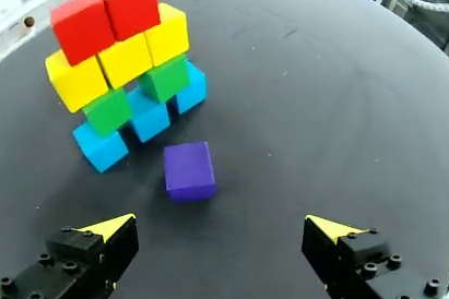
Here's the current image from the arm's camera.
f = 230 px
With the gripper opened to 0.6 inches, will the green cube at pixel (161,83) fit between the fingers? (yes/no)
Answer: No.
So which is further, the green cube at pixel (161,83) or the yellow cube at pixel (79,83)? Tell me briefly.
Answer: The green cube, I'd say.
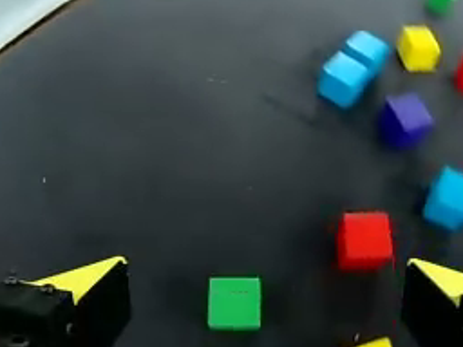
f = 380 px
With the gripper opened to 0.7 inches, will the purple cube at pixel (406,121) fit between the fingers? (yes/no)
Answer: No.
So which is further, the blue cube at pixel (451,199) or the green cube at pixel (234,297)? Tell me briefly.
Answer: The blue cube, I'd say.
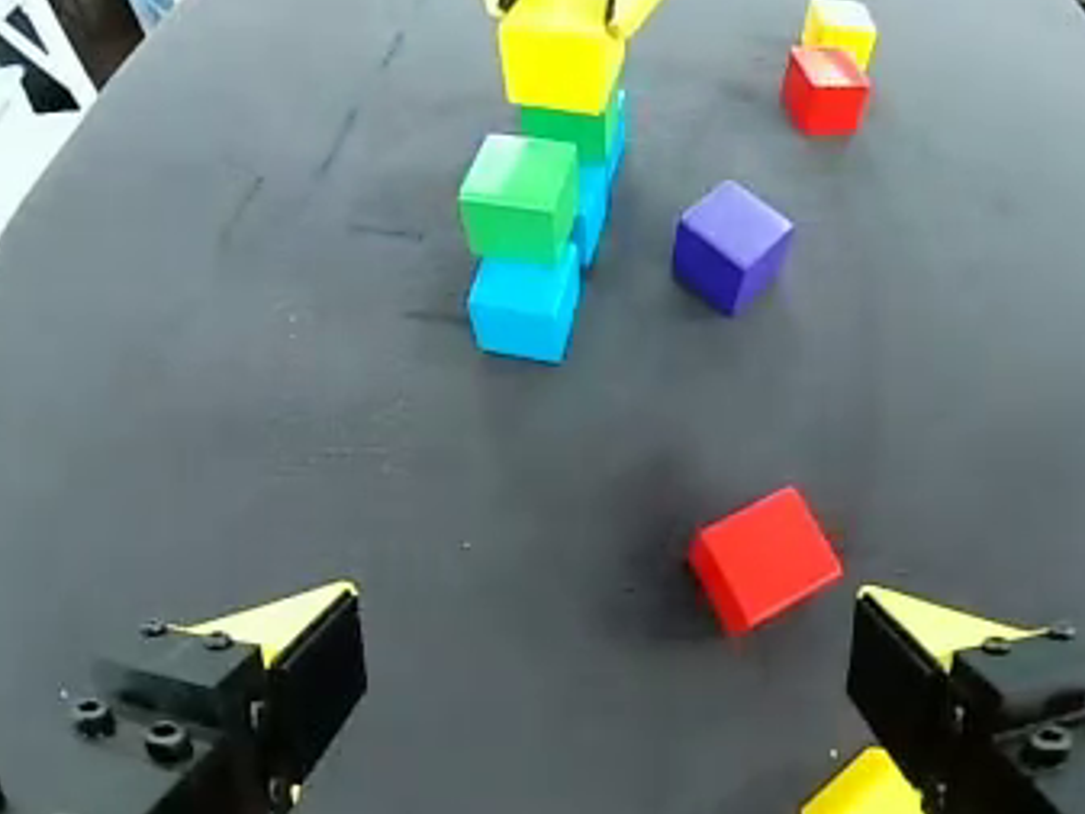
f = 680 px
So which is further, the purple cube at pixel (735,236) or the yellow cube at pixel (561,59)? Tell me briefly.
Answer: The purple cube, I'd say.
